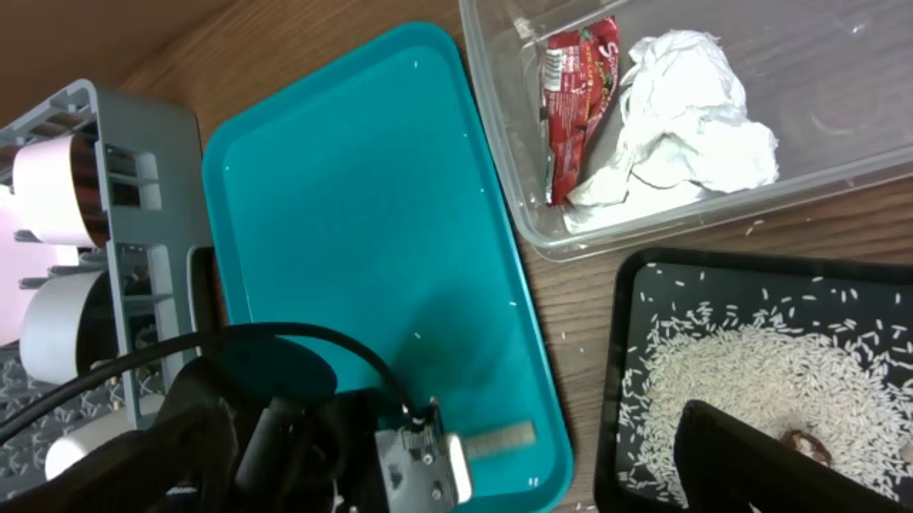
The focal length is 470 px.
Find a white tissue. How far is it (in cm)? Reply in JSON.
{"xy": [692, 141], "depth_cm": 29.5}
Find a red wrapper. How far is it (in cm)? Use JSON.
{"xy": [581, 52], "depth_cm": 33.1}
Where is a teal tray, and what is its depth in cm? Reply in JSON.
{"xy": [365, 248], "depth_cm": 42.1}
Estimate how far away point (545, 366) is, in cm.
34.5
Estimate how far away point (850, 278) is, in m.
0.280
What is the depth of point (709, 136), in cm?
29.0
